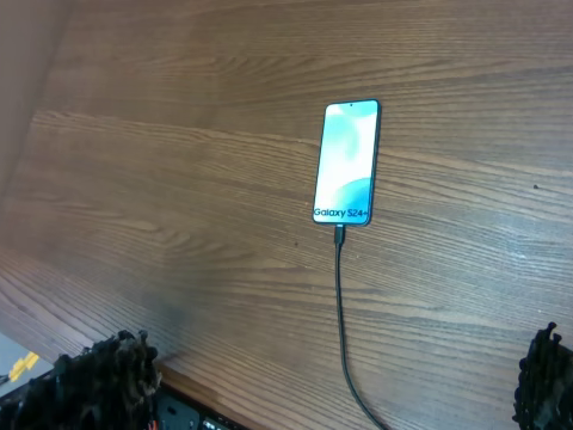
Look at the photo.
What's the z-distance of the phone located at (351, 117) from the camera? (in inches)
Approx. 19.3 in
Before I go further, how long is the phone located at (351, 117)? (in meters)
Approx. 0.156 m
